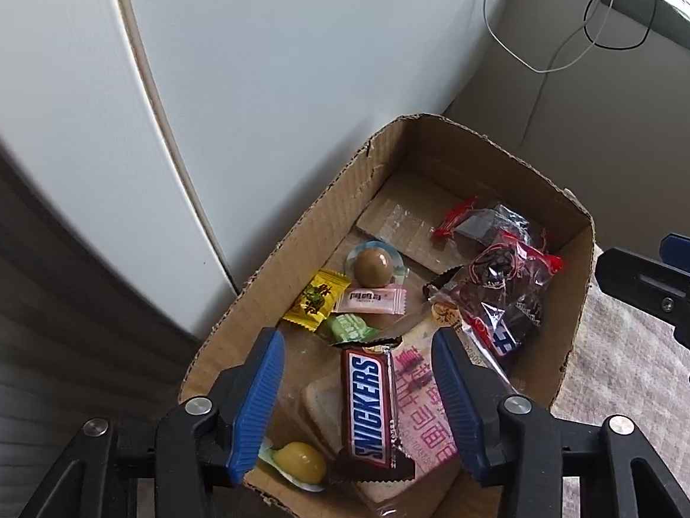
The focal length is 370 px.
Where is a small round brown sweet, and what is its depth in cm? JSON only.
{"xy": [372, 263], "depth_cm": 24.3}
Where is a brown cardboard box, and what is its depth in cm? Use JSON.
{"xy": [406, 178], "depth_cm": 29.8}
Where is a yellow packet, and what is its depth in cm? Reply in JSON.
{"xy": [317, 301], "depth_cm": 23.0}
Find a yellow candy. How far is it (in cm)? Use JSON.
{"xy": [297, 459], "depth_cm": 16.8}
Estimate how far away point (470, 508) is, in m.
0.159
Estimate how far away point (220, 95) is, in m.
0.113
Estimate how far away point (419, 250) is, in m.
0.266
